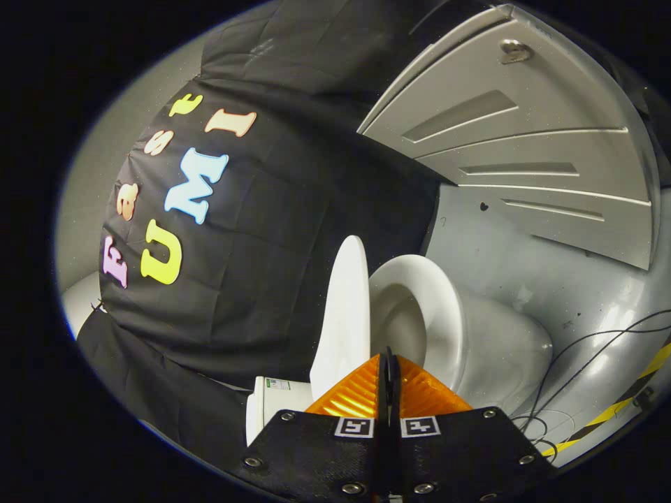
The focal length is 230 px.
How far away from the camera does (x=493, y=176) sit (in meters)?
0.275

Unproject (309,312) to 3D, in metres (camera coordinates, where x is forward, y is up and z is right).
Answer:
(1.049, -0.327, -0.130)

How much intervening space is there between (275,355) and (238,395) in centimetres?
41.4

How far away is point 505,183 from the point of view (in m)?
0.275

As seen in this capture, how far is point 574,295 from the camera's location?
0.325 m

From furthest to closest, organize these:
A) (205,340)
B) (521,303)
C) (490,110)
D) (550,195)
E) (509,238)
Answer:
(205,340)
(509,238)
(521,303)
(550,195)
(490,110)

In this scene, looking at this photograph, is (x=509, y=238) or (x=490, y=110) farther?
(x=509, y=238)

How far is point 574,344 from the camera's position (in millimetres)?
268

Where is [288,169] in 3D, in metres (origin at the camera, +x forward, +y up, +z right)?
(0.998, 0.434, -0.237)

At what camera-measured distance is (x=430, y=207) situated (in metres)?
1.124

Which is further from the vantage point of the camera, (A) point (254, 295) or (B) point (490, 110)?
(A) point (254, 295)

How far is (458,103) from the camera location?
0.512 ft

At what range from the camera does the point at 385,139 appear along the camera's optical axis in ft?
1.148

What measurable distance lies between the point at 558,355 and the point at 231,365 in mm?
1372

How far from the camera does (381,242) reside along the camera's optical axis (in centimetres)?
108.5

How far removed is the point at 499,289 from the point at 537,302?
15.4 cm

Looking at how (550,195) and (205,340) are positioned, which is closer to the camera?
(550,195)

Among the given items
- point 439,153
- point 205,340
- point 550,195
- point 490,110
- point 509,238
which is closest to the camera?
point 490,110

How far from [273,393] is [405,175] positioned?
1189mm

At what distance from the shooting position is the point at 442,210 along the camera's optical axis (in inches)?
41.86

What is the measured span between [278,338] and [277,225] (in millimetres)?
612

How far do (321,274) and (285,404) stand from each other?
0.691 metres

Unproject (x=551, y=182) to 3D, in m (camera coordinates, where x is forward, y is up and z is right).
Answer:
(0.180, 0.109, 0.262)
